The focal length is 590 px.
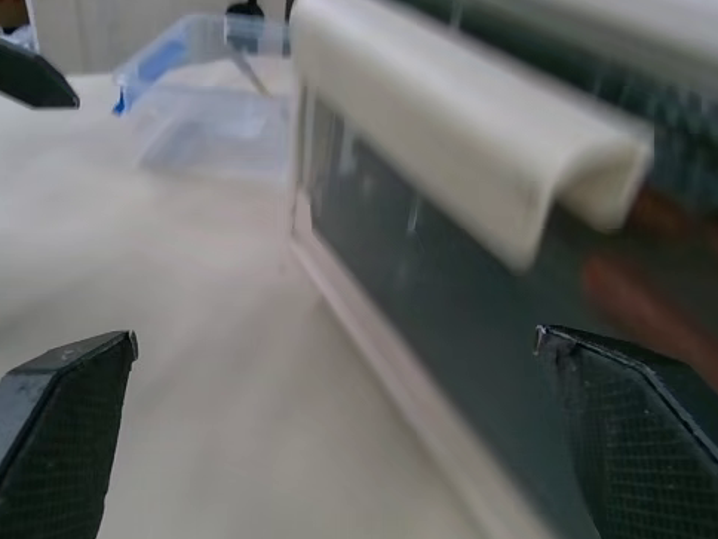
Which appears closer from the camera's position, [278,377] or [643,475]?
[643,475]

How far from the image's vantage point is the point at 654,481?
0.07 meters

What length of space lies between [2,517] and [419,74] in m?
0.13

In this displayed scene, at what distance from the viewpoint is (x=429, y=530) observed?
8.49 inches

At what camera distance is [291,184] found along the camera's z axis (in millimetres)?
300

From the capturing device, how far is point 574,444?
0.09 m

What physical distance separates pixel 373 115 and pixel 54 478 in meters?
0.13

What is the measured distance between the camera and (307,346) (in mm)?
296

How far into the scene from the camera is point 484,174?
0.13 m

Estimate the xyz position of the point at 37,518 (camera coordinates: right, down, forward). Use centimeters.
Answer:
(-3.6, 2.8, 6.1)

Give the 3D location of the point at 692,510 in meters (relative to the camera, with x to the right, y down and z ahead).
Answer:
(0.036, 0.026, 0.065)

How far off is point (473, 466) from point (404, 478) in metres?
0.04

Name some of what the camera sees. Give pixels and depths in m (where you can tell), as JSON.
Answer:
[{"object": "sausage tray", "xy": [680, 291]}, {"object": "cream bar handle", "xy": [457, 131], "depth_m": 0.137}]

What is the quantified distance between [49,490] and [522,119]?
113mm

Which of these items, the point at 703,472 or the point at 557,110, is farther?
the point at 557,110

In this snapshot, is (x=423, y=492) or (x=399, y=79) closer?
(x=399, y=79)

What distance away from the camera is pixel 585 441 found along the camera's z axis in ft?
0.29

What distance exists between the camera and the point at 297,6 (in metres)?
0.20
